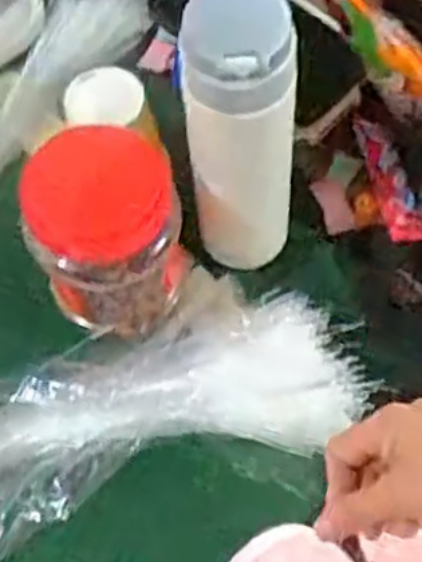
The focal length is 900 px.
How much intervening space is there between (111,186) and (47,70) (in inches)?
9.37

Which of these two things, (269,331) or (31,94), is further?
(31,94)

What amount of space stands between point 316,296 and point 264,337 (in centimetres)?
5.8

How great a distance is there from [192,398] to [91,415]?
0.066m

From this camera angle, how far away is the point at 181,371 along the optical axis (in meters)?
0.582

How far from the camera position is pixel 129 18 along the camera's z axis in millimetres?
753

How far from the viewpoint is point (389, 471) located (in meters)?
0.458

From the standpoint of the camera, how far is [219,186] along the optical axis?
22.18 inches

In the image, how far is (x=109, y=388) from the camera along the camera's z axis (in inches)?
22.61

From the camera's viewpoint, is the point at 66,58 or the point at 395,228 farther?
the point at 66,58

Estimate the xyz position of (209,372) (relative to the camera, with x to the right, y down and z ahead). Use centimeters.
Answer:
(-0.1, 6.0, 58.0)

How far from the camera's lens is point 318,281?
0.634m

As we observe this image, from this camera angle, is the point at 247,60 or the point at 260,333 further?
the point at 260,333

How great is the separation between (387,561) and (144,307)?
23.2cm

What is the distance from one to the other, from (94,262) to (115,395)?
9.8cm

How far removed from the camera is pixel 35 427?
22.56 inches

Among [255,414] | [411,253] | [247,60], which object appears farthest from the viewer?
[411,253]

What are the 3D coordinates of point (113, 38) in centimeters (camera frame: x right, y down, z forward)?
(-8.0, -20.0, 74.7)

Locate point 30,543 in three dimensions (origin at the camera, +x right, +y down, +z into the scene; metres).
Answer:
(-0.114, 0.167, 0.567)

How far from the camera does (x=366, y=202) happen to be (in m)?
0.669

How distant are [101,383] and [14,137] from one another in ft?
0.794

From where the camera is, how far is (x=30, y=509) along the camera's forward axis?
0.567m

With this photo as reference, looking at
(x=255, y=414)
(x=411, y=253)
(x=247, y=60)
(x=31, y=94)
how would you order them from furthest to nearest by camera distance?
(x=31, y=94)
(x=411, y=253)
(x=255, y=414)
(x=247, y=60)
